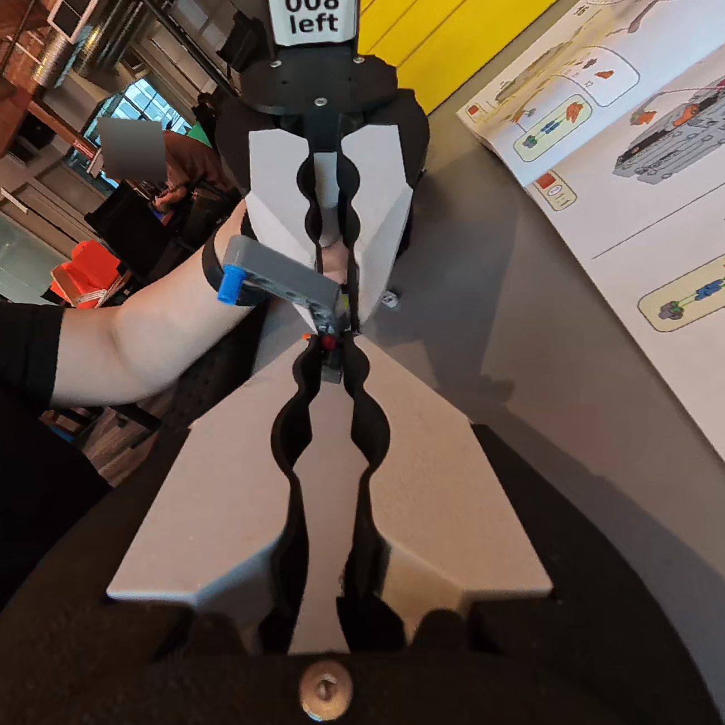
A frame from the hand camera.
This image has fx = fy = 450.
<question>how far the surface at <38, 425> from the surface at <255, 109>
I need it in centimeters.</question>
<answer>35.7 cm.</answer>
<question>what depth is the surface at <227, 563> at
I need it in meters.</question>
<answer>0.066 m.</answer>
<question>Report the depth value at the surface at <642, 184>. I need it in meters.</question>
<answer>0.182 m.</answer>
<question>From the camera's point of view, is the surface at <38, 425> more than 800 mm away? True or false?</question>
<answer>False.</answer>
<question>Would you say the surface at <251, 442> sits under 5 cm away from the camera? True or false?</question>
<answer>False.</answer>
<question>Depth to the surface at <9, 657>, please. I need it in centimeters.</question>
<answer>5.3 cm.</answer>
